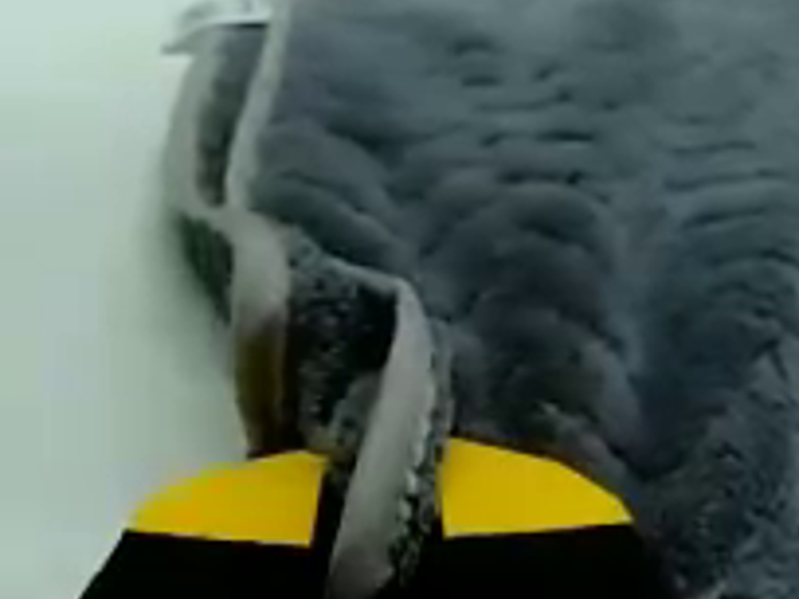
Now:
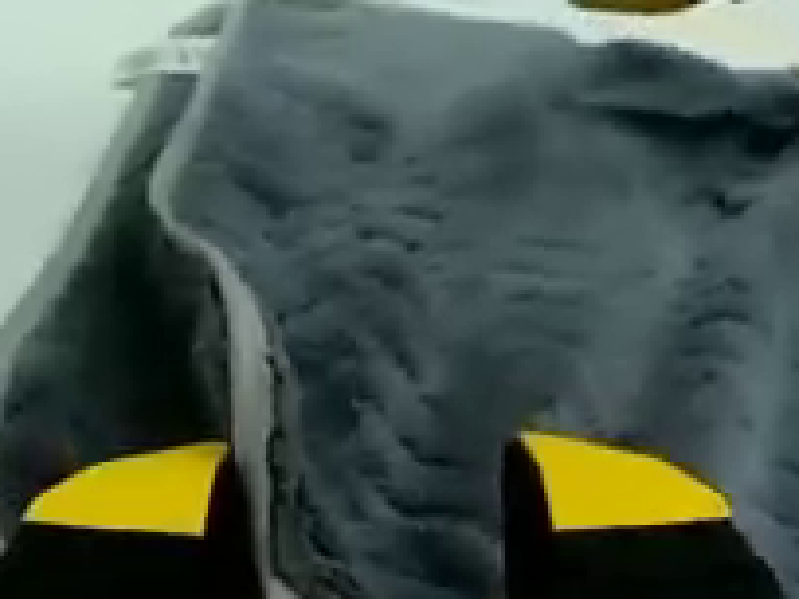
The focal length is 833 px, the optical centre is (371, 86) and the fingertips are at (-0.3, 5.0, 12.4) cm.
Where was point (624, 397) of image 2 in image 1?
out of view
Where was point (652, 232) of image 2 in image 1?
out of view
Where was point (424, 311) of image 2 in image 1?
[604, 254]
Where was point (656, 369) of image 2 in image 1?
out of view
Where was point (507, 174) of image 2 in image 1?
[650, 77]
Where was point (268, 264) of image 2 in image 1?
[390, 220]
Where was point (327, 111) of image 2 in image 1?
[425, 38]
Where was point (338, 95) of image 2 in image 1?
[434, 19]
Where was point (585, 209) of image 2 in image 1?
[747, 103]
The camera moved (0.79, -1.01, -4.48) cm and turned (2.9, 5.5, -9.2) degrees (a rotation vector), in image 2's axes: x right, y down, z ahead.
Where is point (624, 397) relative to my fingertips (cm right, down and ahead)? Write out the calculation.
Same point in image 1: out of view, so can't triangulate
Estimated depth ≈ 18.0 cm
Right of the camera ≈ 6.0 cm
Down from the camera ≈ 7.3 cm
From the fingertips = (right, down, depth) - fingertips = (6.0, 7.3, 18.0) - (-0.3, 5.0, 12.4) = (6.3, 2.3, 5.6) cm
Between the fingers? no
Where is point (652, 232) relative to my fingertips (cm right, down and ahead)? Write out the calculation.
Same point in image 1: out of view, so can't triangulate
Estimated depth ≈ 24.9 cm
Right of the camera ≈ 8.8 cm
Down from the camera ≈ 4.6 cm
From the fingertips = (right, down, depth) - fingertips = (8.8, 4.6, 24.9) - (-0.3, 5.0, 12.4) = (9.1, -0.4, 12.5) cm
Between the fingers? no
